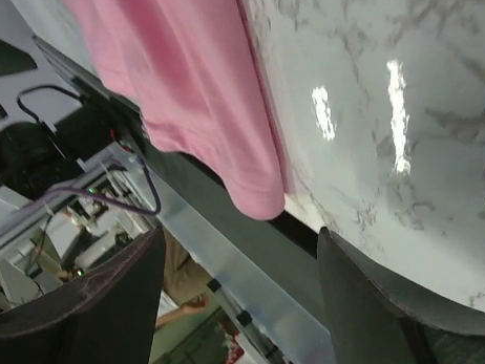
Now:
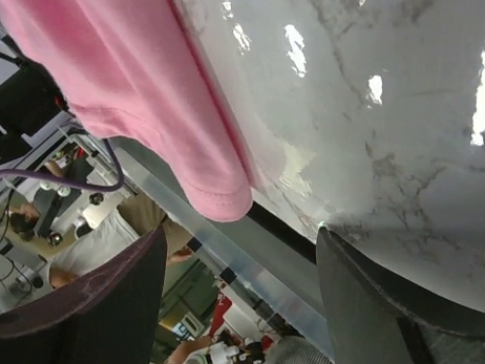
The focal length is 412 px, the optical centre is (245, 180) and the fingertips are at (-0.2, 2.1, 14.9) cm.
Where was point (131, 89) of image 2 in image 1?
[203, 106]
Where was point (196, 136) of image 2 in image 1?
[250, 144]
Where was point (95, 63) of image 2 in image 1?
[177, 85]
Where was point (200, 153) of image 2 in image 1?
[250, 157]
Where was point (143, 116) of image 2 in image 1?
[203, 133]
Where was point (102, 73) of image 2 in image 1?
[180, 94]
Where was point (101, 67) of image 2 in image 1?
[181, 89]
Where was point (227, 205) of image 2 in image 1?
[265, 202]
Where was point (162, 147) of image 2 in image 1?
[215, 159]
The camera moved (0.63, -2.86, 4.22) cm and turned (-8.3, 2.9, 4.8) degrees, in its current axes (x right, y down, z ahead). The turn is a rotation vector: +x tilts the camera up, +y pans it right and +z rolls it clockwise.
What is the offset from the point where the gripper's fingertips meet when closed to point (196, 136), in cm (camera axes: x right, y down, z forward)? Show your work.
Same point in image 1: (250, 144)
Lens distortion: small
Without the rotation = (250, 144) rotated by (8.3, -2.9, -4.8) degrees = (223, 83)
Disparity in y = 83 − 136 = -53 px
Pixels from centre = 83 − 180 = -97 px
Depth = (focal length × move down − pixels from centre × move ahead) ÷ disparity = (412 × (-2.86) − (-97) × 4.22) ÷ (-53) = (-1178.32 − (-409.34)) ÷ (-53) = -768.98 ÷ (-53) = 14.5 cm
Right of the camera = (x − centre x) × depth ÷ focal length = (196 − 245) × 14.5 ÷ 412 = -1.7 cm
Down from the camera = (y − centre y) × depth ÷ focal length = (136 − 180) × 14.5 ÷ 412 = -1.5 cm
Offset = (right, down, depth) − fingertips = (-1.7, -1.5, 14.5) − (-0.2, 2.1, 14.9) = (-1.5, -3.6, -0.4) cm
Would the fingertips close on that exact spot? no
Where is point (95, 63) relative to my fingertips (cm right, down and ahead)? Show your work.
Same point in image 1: (177, 85)
Lens distortion: small
Without the rotation = (177, 85) rotated by (8.3, -2.9, -4.8) degrees = (141, 26)
Disparity in x = 141 − 95 = 46 px
Pixels from centre = 141 − 245 = -104 px
Depth = (focal length × move right − pixels from centre × move ahead) ÷ disparity = (412 × 0.63 − (-104) × 4.22) ÷ 46 = (259.56 − (-438.88)) ÷ 46 = 698.44 ÷ 46 = 15.2 cm
Right of the camera = (x − centre x) × depth ÷ focal length = (95 − 245) × 15.2 ÷ 412 = -5.5 cm
Down from the camera = (y − centre y) × depth ÷ focal length = (63 − 180) × 15.2 ÷ 412 = -4.3 cm
Offset = (right, down, depth) − fingertips = (-5.5, -4.3, 15.2) − (-0.2, 2.1, 14.9) = (-5.3, -6.4, 0.3) cm
Would the fingertips close on that exact spot? no
